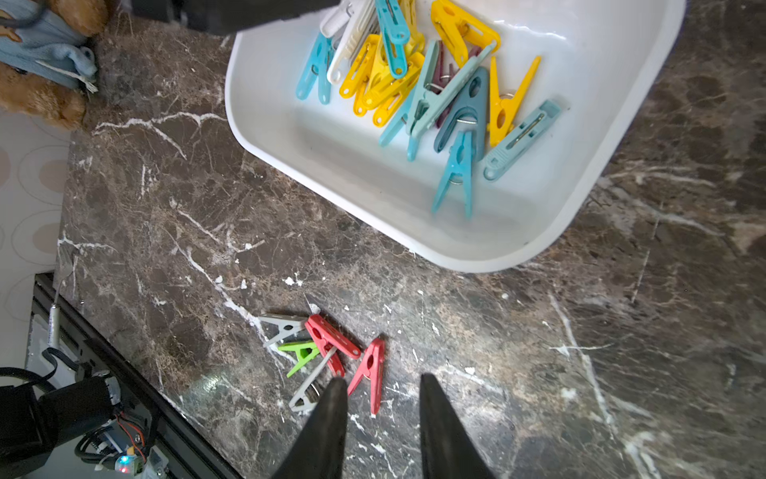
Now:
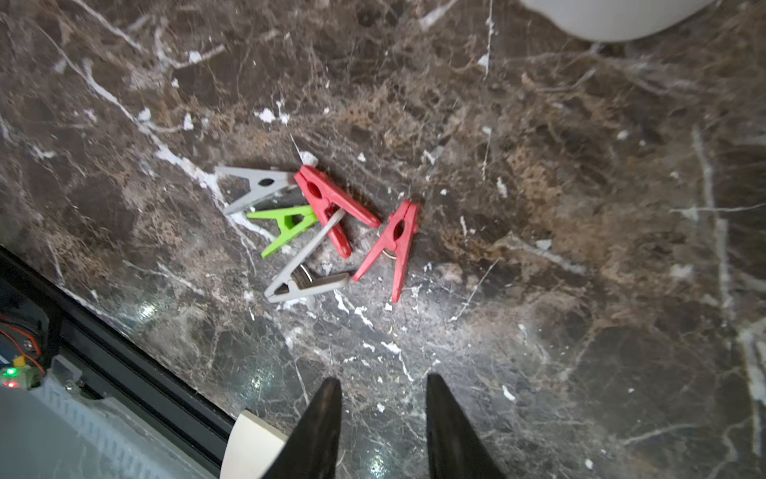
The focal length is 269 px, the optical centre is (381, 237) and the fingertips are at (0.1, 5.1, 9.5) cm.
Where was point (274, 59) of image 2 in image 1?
[292, 248]
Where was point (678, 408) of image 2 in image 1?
out of view
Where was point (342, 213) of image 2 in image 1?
[335, 348]
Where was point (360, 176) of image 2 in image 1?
[346, 320]
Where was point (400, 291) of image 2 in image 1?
[379, 404]
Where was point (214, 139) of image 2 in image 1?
[259, 295]
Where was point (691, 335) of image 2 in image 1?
[590, 446]
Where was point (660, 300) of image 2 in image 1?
[560, 416]
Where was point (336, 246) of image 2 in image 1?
[333, 372]
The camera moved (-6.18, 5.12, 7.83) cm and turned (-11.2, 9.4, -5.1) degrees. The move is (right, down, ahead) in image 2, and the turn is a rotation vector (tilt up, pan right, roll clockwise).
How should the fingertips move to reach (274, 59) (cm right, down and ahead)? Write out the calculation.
In image 1: (292, 248)
Lens distortion: small, but non-square pixels can throw off triangulation
Depth by eye ≈ 16.3 cm
Right of the camera ≈ -6.5 cm
Down from the camera ≈ -10.1 cm
Offset = (right, down, depth) - fingertips = (-6.5, -10.1, 16.3) - (0.1, 5.1, 9.5) = (-6.6, -15.2, 6.8) cm
Would closing now pinch that exact spot? no
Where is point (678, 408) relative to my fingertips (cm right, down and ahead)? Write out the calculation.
In image 1: out of view, so can't triangulate
Depth by eye ≈ 14.0 cm
Right of the camera ≈ 15.6 cm
Down from the camera ≈ 8.3 cm
Offset = (right, down, depth) - fingertips = (15.6, 8.3, 14.0) - (0.1, 5.1, 9.5) = (15.5, 3.2, 4.5) cm
Would closing now pinch that exact spot? no
